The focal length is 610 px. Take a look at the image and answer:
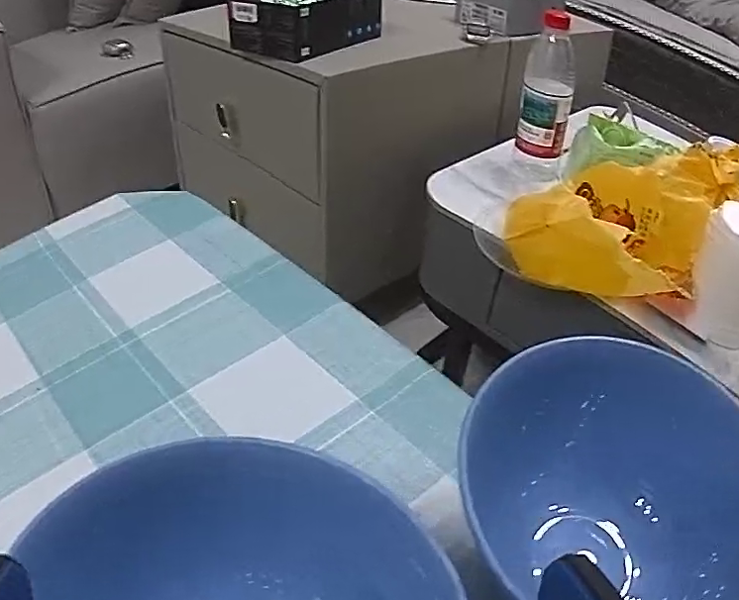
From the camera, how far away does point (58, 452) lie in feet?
1.054

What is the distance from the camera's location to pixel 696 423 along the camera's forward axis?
286mm

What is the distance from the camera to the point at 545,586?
0.105 metres

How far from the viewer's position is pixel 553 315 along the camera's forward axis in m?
0.672

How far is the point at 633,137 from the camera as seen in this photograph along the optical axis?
0.870 meters

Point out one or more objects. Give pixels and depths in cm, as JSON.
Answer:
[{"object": "teal check cloth", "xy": [12, 336], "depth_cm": 39.3}, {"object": "grey cabinet", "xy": [280, 122], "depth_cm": 77.6}, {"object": "bottle", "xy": [548, 97], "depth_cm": 72.0}]

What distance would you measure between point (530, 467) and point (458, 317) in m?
0.504

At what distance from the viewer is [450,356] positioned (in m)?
0.843

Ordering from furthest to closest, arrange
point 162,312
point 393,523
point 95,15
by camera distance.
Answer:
point 95,15
point 162,312
point 393,523

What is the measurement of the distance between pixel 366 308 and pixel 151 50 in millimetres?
727

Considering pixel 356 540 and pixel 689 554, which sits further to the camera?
pixel 689 554

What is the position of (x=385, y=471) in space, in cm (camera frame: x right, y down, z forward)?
(1.0, 9.6, 33.1)

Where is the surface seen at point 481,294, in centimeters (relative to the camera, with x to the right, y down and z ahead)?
(13.8, -0.8, 74.1)

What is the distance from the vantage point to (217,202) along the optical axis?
1032 millimetres

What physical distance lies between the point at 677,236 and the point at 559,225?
0.183 metres

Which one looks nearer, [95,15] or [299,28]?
[299,28]

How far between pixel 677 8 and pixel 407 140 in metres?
1.352

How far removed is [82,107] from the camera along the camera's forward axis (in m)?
1.049
